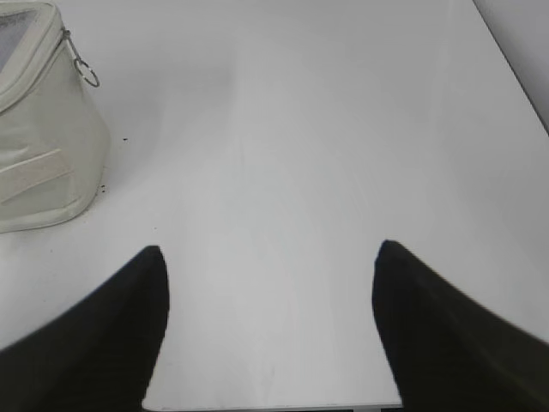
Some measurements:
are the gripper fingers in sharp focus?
no, they're blurry
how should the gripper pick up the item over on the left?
pinch a fold of the soft fabric gently and lift slowly, since it could sag or change shape.
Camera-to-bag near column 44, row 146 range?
About 32.0 centimeters
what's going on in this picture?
a pale greyish-beige fabric bag with a zip and a ring pull sits at the left edge of a mostly empty white surface, with two dark gripper fingers at the bottom.
